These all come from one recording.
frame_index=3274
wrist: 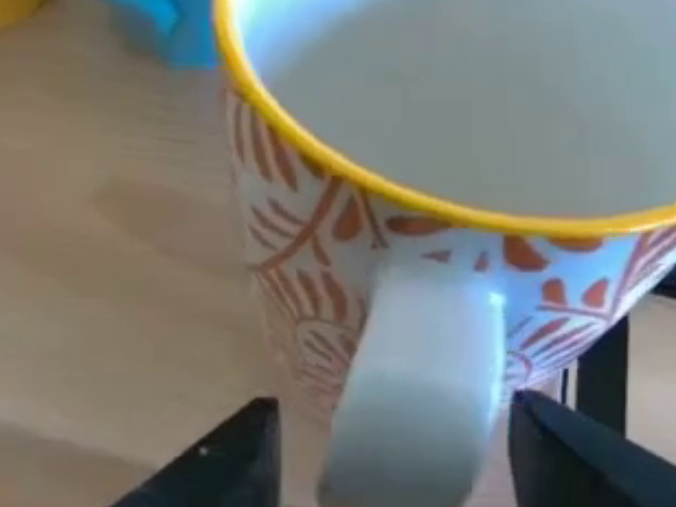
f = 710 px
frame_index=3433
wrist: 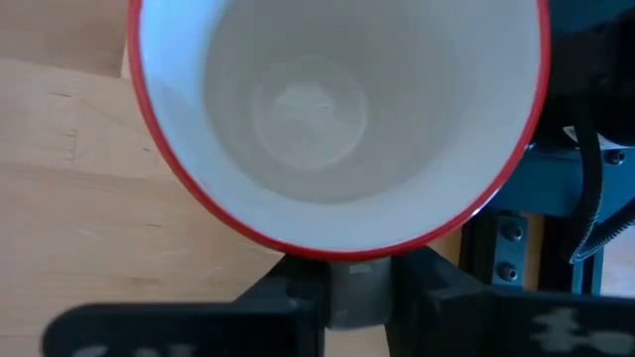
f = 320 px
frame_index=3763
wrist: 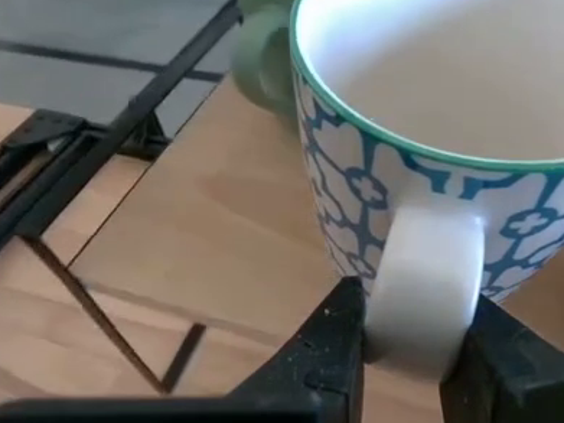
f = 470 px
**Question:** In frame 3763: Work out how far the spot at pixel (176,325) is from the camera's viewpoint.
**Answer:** Approximately 371 millimeters

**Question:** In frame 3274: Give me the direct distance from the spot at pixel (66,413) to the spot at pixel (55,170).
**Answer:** Approximately 78 millimeters

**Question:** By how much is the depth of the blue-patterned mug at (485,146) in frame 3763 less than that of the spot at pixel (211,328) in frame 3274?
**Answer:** 64 millimeters

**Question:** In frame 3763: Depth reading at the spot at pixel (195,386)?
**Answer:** Approximately 336 millimeters

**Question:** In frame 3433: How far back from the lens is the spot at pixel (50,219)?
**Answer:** Approximately 147 millimeters

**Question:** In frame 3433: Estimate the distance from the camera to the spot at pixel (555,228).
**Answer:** Approximately 174 millimeters

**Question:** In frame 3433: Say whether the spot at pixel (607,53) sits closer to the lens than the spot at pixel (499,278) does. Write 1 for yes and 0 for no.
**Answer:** 1

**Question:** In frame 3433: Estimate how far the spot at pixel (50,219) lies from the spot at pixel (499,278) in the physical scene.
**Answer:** Approximately 214 millimeters

